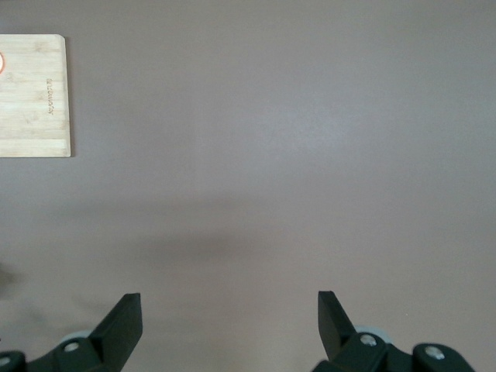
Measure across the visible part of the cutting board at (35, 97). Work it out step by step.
Physical size ≈ 23.7 cm
Edge pixels: (35, 35), (35, 156)
Apparent size = 156 − 35 = 121 px
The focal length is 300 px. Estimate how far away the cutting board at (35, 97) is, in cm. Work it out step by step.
Depth = focal length × physical size ÷ apparent size = 300 × 23.7 ÷ 121 = 58.8 cm
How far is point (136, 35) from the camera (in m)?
0.586
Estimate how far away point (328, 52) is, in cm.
58.0
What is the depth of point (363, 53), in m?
0.578
